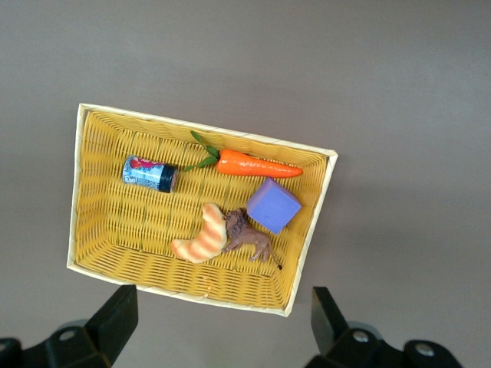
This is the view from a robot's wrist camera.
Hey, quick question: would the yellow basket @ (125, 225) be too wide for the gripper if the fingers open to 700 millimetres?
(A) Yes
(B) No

B

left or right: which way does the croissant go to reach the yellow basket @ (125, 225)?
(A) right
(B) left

B

